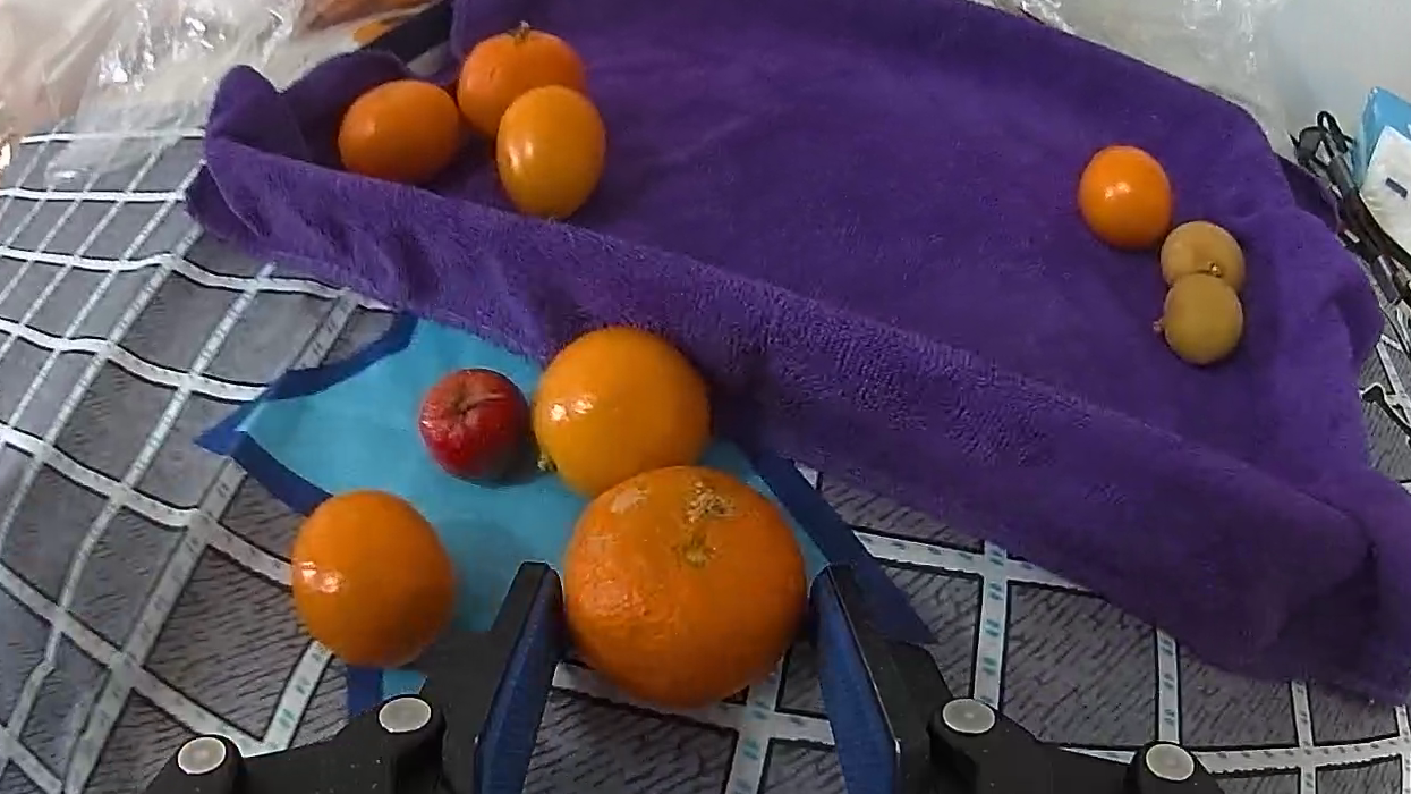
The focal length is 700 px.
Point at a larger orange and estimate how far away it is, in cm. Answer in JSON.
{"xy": [618, 407], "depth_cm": 12.6}
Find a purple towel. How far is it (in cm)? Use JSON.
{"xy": [832, 203], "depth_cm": 19.4}
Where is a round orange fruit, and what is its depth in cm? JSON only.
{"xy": [504, 65], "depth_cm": 19.3}
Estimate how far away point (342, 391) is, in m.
0.160
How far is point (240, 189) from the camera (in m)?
0.175
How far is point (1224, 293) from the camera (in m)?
0.147
